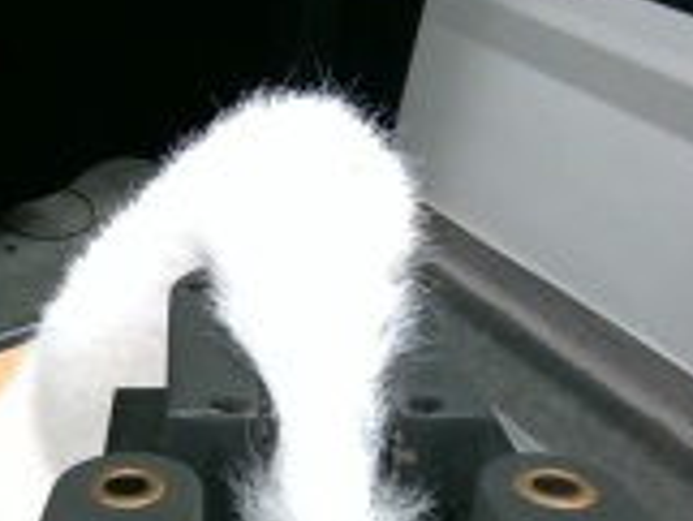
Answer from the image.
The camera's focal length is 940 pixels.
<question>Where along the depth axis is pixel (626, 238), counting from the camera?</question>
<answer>The z-distance from the camera to pixel (626, 238) is 1.53m.</answer>
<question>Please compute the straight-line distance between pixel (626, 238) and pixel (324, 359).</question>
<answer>A straight line from pixel (626, 238) to pixel (324, 359) would be 1.50m long.</answer>
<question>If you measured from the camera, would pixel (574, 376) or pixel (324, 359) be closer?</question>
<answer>Looking at pixel (574, 376) and pixel (324, 359), the camera sits closer to pixel (324, 359).</answer>
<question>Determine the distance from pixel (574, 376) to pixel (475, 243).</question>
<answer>The direct distance between pixel (574, 376) and pixel (475, 243) works out to 0.30m.</answer>
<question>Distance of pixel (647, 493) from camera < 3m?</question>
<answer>yes</answer>
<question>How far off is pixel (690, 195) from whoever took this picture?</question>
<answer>The estimated depth of pixel (690, 195) from the camera is 1.43m.</answer>
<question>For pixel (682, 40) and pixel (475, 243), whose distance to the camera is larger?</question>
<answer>Looking at pixel (682, 40) and pixel (475, 243), the one further back is pixel (475, 243).</answer>
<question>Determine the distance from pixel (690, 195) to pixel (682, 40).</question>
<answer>A string stretched from pixel (690, 195) to pixel (682, 40) would measure 0.22m.</answer>
